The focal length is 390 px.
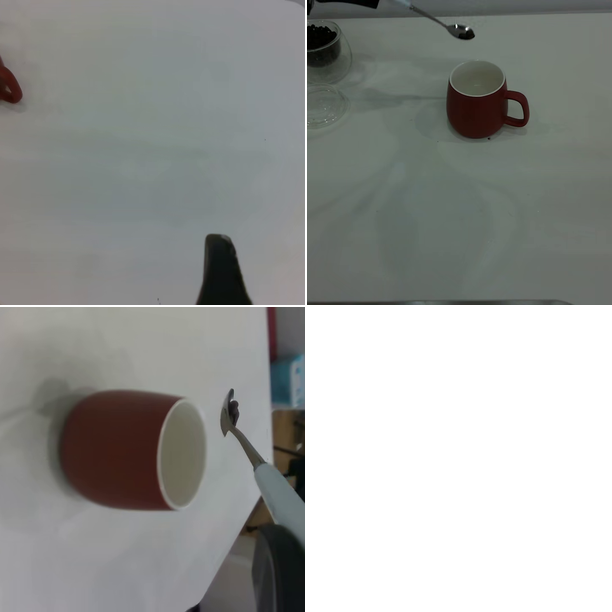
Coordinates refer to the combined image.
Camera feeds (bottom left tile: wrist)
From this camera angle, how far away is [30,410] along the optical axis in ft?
0.88

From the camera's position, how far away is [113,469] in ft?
0.84

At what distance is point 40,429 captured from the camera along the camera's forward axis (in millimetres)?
277

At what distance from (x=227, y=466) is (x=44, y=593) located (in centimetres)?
38.9

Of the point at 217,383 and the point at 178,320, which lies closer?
the point at 178,320

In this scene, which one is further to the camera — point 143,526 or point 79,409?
point 143,526

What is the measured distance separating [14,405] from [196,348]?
285 millimetres

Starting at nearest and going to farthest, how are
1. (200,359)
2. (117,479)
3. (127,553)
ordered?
(117,479) → (127,553) → (200,359)

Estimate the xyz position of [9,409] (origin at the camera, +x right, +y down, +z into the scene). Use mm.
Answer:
(-93, -32, 254)

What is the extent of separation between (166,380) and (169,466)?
5.85 inches

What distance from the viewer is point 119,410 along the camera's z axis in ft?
0.88

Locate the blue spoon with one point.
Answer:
[290, 494]

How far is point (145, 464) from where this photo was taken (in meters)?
0.24

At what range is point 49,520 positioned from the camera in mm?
292

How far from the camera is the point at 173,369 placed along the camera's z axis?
0.44m

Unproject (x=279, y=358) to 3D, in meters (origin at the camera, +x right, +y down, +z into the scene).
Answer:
(0.475, -0.381, 1.480)

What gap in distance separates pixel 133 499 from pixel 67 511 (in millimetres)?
72

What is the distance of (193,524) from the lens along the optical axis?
51.8cm
